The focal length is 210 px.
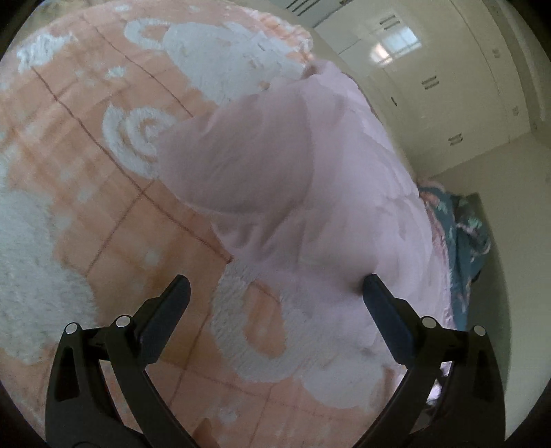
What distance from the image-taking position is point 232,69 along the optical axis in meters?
0.212

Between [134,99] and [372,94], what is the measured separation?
256.1cm

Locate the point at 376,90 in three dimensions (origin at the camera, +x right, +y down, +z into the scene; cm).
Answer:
(114.7, -146.4, 188.1)

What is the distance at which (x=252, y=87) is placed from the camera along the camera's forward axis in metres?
0.229

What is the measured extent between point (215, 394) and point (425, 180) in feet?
5.853

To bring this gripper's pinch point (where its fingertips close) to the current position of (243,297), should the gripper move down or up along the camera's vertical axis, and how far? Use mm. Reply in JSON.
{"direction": "down", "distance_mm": 21}

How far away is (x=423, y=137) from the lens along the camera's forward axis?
6.622 ft

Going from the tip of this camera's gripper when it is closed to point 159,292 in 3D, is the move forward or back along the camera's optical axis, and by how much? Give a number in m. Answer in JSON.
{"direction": "back", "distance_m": 0.026}

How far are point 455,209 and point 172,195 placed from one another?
1.624 metres

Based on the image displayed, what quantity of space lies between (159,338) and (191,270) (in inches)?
2.39

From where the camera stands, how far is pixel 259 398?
0.394 ft

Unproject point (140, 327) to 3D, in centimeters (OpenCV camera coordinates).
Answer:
(-4.8, 3.8, 5.7)

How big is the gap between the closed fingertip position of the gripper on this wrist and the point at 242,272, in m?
0.031

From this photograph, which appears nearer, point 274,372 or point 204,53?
point 274,372

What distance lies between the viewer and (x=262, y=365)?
0.436 feet

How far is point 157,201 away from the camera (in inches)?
4.69

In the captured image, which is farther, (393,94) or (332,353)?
(393,94)

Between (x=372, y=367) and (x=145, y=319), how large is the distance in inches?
10.55

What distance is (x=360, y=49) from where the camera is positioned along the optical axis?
1.592 m

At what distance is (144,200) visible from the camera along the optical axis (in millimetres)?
113

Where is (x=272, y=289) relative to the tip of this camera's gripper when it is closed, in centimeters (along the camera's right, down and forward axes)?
(-0.2, 2.1, 3.4)

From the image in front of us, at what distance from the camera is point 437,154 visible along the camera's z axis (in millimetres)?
2068

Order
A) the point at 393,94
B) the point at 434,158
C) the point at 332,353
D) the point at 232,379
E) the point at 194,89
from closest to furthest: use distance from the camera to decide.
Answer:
the point at 232,379, the point at 194,89, the point at 332,353, the point at 393,94, the point at 434,158

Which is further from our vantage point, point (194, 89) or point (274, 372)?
point (194, 89)

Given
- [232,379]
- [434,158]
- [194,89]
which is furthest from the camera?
[434,158]

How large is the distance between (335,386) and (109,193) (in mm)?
257

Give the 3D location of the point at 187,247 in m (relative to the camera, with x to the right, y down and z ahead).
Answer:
(-0.056, 0.018, 0.126)
